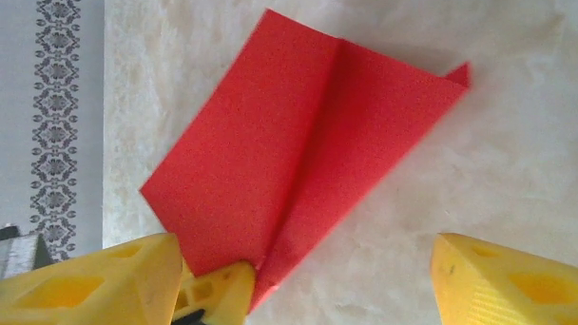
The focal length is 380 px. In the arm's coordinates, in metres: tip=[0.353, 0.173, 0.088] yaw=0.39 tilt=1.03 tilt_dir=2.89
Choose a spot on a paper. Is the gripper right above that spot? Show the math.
Paper: at (330, 107)
Where the gripper would land: (469, 216)
Offset right in the picture: about -0.054 m
Offset up in the picture: about 0.044 m
Picture right, in the arm's axes = (cos(yaw), sin(yaw)) = (cos(0.39), sin(0.39)) = (0.925, 0.380)
Picture up, in the arm's axes = (-sin(yaw), cos(yaw)) = (-0.380, 0.925)
Move = offset right * picture right + offset up * picture up = -0.054 * (0.925, 0.380) + 0.044 * (-0.380, 0.925) = (-0.067, 0.020) m
New position = tip + move = (0.353, 0.173) + (-0.067, 0.020) = (0.286, 0.193) m
Distance to move = sqrt((-0.067)^2 + 0.020^2) = 0.070 m
Lined up (within 0.02 m)? 0.070 >= 0.02, so no
